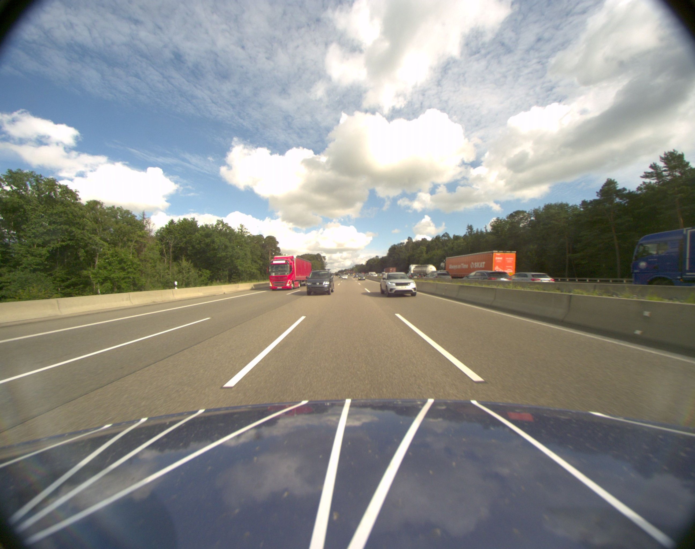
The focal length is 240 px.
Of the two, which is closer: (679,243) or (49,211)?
(679,243)

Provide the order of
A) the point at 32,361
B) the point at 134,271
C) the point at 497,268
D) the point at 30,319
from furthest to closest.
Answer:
the point at 134,271
the point at 497,268
the point at 30,319
the point at 32,361

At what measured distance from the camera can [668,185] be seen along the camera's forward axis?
37.6 meters

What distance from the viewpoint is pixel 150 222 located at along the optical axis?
6937 cm

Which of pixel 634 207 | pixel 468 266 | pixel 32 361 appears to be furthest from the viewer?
pixel 634 207

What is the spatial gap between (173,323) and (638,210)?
223 ft

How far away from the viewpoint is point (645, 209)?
131 feet

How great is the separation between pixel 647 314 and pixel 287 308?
12014 mm

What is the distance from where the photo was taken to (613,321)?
574cm

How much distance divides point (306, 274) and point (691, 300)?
34033mm

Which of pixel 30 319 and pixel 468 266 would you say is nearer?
pixel 30 319

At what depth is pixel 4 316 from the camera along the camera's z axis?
9.22 meters

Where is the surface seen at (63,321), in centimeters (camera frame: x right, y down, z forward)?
(-1221, 187, 1046)

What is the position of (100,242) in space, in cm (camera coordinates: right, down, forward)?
(-4503, -628, 4433)

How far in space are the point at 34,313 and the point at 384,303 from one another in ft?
50.6

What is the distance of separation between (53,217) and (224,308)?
5055cm

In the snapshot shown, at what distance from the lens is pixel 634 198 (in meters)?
41.5

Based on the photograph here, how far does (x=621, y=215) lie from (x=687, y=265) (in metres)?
48.7

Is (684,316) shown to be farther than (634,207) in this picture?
No

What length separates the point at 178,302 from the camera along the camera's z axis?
17.2m

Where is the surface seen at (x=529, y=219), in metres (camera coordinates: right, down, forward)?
(53.17, -16.90, 71.99)

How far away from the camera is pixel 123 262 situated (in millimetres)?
39070

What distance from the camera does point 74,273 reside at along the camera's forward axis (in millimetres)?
49592
